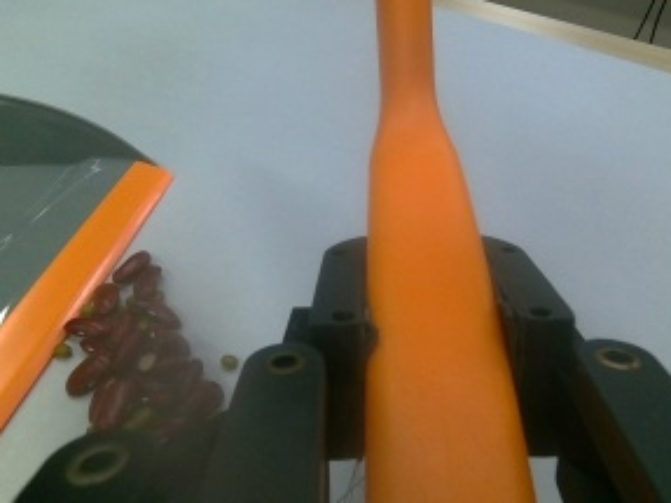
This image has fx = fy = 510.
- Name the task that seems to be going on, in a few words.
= Sweeping beans into a dustpan
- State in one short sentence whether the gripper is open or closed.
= The gripper is closed around an orange handle.
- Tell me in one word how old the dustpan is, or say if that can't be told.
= Unknown
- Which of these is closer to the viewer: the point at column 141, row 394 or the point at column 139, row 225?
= point at column 141, row 394
